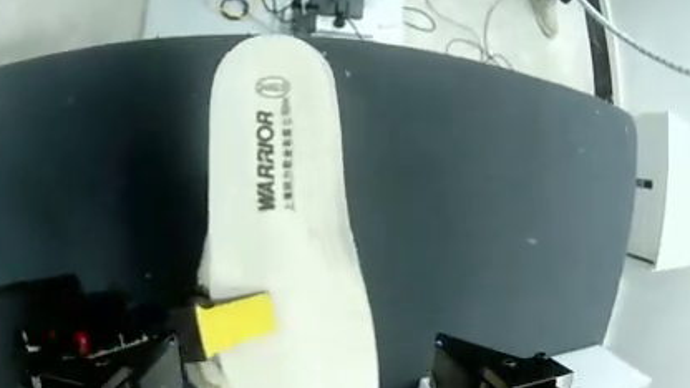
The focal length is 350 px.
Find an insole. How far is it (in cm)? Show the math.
Position in the image: (286, 227)
Edges: (204, 249), (355, 249)
Span in pixels = 355 − 204 = 151 px
Physical span ≈ 7.5 cm
Distance = focal length × physical span / span in pixels = 350 × 7.5 / 151 = 17.4 cm
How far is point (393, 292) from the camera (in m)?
0.368
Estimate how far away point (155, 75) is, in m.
0.311
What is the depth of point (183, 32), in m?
0.905
